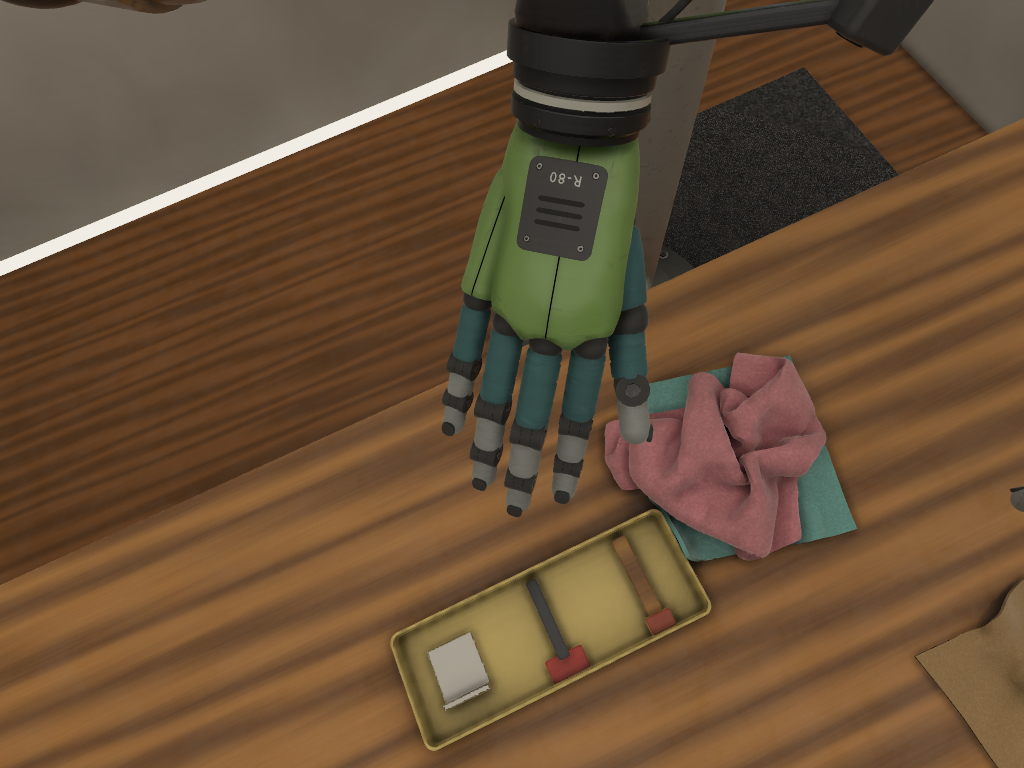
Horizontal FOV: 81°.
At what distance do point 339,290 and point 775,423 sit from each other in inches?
50.70

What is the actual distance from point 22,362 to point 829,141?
228.2cm

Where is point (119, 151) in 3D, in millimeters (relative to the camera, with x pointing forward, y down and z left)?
(1630, -627, 1059)

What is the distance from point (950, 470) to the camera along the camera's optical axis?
24.79 inches

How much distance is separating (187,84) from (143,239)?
46.5 cm

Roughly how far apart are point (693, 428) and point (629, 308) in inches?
13.98

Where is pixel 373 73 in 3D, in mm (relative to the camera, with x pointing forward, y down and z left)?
(1752, -901, 402)

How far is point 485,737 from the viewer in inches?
22.91

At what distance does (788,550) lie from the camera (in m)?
0.616

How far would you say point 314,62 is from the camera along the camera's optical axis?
1647mm

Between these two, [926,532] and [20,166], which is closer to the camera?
[926,532]

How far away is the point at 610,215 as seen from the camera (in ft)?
0.854

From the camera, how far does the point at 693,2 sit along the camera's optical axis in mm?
608

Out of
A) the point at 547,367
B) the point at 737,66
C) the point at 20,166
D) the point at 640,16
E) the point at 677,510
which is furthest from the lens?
the point at 737,66

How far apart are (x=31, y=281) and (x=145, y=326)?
411 mm

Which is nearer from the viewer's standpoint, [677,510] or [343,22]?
[677,510]

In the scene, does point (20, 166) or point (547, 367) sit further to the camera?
point (20, 166)

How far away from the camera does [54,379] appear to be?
1613 mm

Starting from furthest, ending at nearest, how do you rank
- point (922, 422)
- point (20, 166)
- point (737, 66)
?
point (737, 66) → point (20, 166) → point (922, 422)

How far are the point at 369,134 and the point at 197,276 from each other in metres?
0.648

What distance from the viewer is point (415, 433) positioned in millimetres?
694

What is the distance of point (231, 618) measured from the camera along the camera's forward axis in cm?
64.1

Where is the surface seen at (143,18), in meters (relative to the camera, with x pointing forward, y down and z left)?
(1.382, -0.836, 0.843)
